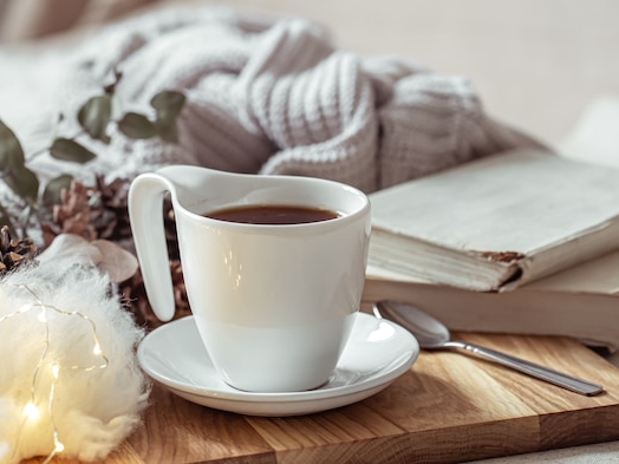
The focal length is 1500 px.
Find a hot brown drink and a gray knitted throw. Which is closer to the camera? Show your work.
Hot brown drink: at (273, 214), depth ≈ 78.1 cm
Gray knitted throw: at (288, 100), depth ≈ 104.6 cm
Compare the depths: 78.1 < 104.6
Closer to the camera: hot brown drink
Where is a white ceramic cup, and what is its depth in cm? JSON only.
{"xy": [256, 272], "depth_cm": 72.7}
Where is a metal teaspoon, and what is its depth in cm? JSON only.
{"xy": [441, 340], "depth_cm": 83.7}
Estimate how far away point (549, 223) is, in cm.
90.1
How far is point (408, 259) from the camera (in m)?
0.886
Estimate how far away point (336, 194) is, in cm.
77.8
